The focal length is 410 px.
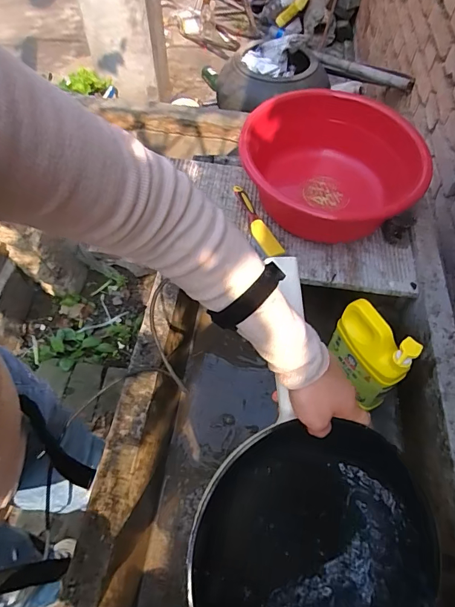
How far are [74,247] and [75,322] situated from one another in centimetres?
29.0

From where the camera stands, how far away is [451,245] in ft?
2.790

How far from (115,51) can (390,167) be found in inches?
63.38

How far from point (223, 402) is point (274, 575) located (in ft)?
1.196

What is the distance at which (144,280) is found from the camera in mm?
1729

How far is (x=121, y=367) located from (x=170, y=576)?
862mm

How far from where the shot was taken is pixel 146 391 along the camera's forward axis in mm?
621

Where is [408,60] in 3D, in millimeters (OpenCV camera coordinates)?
(587, -782, 1246)

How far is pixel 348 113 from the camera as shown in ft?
2.665

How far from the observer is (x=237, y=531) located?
0.480m

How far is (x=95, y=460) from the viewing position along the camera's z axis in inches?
28.47

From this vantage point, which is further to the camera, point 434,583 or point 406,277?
point 406,277

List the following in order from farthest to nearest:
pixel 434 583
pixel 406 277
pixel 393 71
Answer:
pixel 393 71 > pixel 406 277 > pixel 434 583

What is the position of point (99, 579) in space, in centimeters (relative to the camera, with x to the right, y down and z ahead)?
(-14.6, 32.1, 49.5)

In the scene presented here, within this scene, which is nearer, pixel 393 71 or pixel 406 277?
pixel 406 277

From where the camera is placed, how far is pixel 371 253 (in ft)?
2.489

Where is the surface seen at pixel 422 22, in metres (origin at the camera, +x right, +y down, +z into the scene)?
(0.602, -0.859, 1.178)

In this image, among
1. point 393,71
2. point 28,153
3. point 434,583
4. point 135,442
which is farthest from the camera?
point 393,71

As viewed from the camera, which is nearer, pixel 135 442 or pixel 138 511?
pixel 135 442

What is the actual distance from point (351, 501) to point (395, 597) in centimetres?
10.5

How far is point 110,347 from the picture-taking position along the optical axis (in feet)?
4.956

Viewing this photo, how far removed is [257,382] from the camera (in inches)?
32.89

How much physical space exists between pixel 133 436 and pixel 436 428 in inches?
18.00
